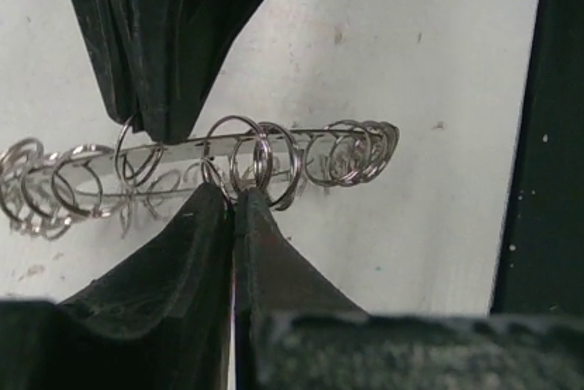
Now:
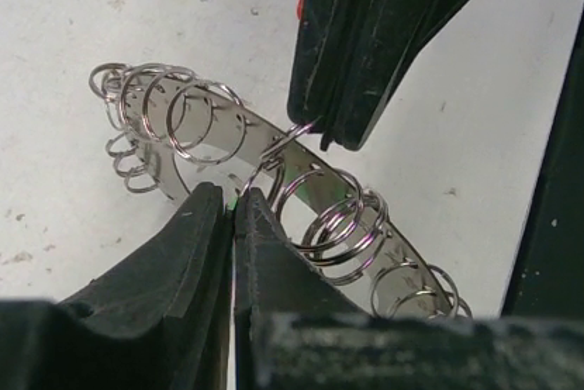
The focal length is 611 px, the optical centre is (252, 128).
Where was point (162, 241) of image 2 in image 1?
on the gripper
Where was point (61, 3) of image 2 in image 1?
[14, 1]
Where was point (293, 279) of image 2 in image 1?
on the gripper
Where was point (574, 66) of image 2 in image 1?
out of view
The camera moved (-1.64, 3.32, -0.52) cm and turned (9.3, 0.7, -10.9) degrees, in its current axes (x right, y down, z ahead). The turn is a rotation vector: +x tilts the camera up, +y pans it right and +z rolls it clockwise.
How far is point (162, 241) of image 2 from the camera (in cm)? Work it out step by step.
Match in image 1: it moves with the camera, so can't triangulate
Estimated depth ~ 10.5 cm
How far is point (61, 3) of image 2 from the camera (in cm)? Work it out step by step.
Match in image 1: (14, 1)
Lens distortion: small
Corrected for the turn = (14, 1) rotated by (-9.3, -0.7, 10.9) degrees = (30, 59)
Disparity in y = 59 - 3 = 56 px
Pixels from centre = 59 - 128 = -69 px
Depth = (focal length * move down - pixels from centre * move ahead) / disparity = (611 * 3.32 - (-69) * (-0.52)) / 56 = (2028.52 - 35.88) / 56 = 1992.64 / 56 = 35.6 cm
